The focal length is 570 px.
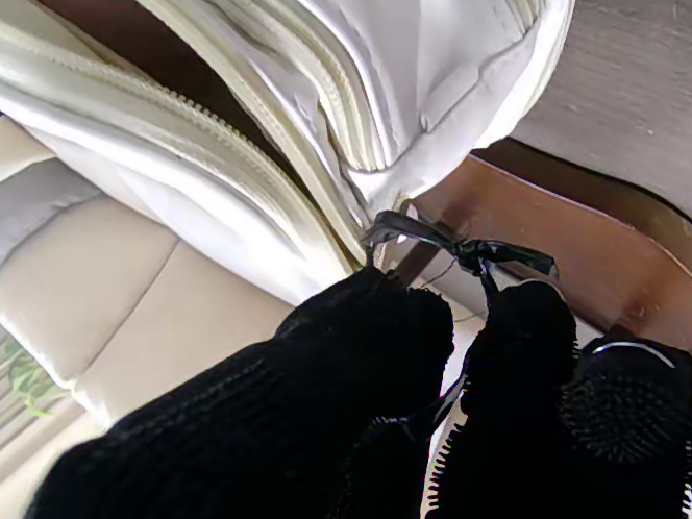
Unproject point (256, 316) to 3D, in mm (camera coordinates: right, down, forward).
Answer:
(-96, 65, 652)

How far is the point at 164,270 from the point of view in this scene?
0.740 metres

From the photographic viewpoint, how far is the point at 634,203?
20.0 centimetres

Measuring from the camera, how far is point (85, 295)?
2.412ft

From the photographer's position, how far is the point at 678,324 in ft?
0.744

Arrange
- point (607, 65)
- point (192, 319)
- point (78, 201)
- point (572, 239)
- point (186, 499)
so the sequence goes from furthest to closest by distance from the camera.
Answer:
1. point (78, 201)
2. point (192, 319)
3. point (572, 239)
4. point (607, 65)
5. point (186, 499)

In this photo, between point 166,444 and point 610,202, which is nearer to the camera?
point 166,444

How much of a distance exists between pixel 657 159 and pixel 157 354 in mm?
593

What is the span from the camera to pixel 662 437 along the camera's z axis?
83mm

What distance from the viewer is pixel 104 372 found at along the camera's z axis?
0.680 meters

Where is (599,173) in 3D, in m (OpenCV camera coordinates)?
(0.098, -0.033, 0.212)

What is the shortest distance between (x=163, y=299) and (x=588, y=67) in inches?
24.36

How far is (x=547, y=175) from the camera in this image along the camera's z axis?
0.224 meters

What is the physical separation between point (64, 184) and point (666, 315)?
0.831m

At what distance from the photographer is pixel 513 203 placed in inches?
9.94

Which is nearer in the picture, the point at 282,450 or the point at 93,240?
the point at 282,450

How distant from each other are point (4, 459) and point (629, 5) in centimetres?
72.7
